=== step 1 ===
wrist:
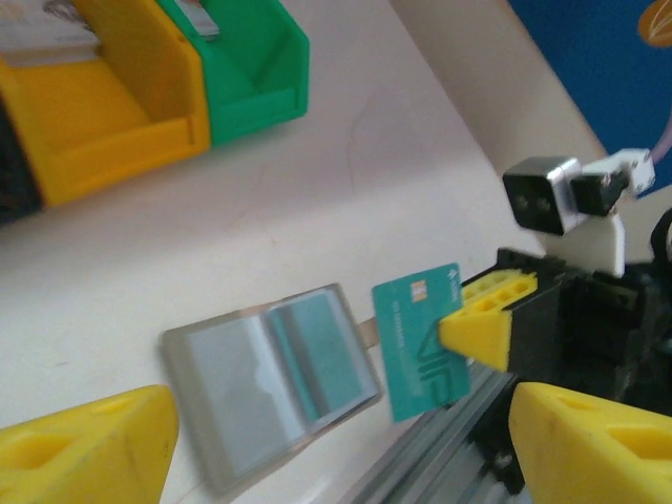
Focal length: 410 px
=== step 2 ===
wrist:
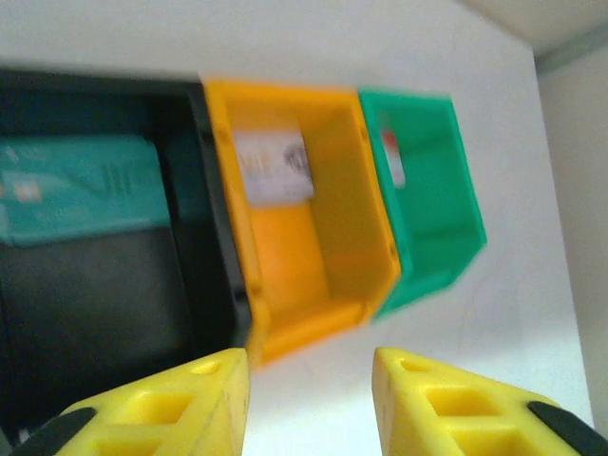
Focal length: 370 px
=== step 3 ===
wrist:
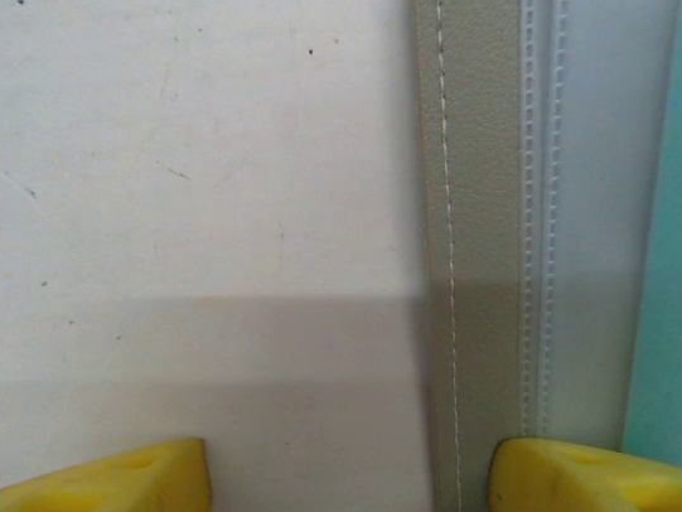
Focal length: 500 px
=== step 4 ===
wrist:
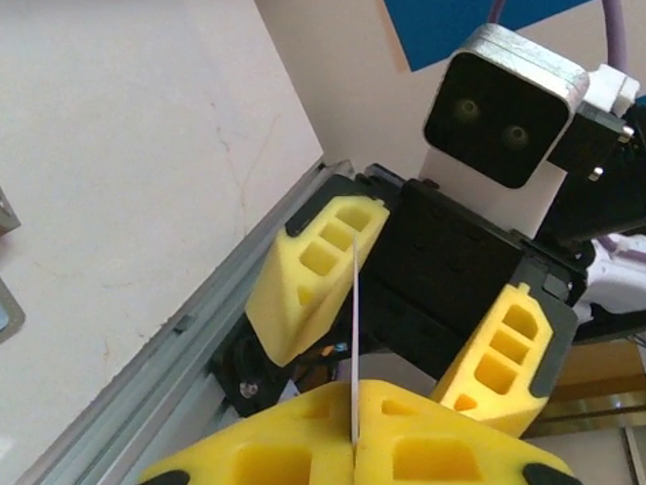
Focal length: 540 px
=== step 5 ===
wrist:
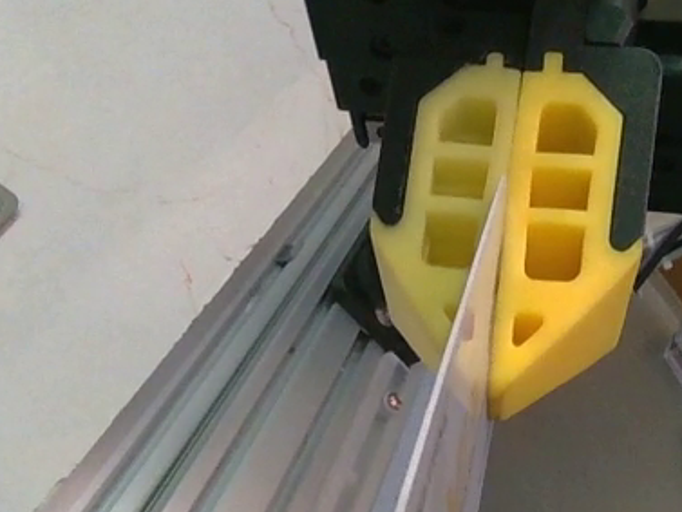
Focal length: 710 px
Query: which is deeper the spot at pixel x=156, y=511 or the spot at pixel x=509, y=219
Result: spot at pixel x=156, y=511
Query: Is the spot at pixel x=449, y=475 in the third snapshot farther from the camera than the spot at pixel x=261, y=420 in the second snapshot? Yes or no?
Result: No.
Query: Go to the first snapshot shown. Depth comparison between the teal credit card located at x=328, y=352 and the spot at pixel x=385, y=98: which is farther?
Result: spot at pixel x=385, y=98
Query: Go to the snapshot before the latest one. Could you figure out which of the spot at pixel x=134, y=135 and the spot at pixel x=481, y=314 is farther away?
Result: spot at pixel x=134, y=135
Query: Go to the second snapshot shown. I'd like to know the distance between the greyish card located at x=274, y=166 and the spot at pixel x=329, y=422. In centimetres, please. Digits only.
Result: 21.5
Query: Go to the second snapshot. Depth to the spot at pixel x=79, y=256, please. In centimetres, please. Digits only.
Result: 22.3
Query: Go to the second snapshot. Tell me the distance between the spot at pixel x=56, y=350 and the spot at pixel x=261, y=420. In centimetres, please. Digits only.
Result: 14.8
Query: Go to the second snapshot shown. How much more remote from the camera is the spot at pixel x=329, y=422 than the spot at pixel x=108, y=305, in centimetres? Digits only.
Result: 8.1
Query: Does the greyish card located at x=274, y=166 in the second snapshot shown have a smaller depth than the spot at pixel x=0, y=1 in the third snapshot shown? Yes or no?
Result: No.
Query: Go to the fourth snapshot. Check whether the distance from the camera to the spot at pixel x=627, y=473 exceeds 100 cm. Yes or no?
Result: Yes.
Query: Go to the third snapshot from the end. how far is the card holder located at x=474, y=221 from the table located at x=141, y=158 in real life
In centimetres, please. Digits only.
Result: 4.8
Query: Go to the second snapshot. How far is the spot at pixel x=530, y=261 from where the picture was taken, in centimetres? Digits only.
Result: 53.2
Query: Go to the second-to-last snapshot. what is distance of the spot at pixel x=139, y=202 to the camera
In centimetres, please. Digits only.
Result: 37.0
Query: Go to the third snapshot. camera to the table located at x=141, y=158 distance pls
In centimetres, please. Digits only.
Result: 7.1
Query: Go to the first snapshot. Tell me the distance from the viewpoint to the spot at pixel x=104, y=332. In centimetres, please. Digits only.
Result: 24.9
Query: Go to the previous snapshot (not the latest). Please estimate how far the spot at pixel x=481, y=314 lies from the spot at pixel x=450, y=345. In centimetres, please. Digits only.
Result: 1.8
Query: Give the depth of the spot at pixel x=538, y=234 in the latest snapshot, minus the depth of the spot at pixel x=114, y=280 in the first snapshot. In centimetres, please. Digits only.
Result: -13.9
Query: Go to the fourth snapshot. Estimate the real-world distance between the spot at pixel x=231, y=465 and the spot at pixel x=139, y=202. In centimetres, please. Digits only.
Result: 32.8
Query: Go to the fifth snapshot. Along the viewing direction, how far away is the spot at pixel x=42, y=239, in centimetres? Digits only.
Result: 29.5
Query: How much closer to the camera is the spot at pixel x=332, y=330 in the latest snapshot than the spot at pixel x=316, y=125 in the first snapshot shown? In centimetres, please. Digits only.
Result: 6.1
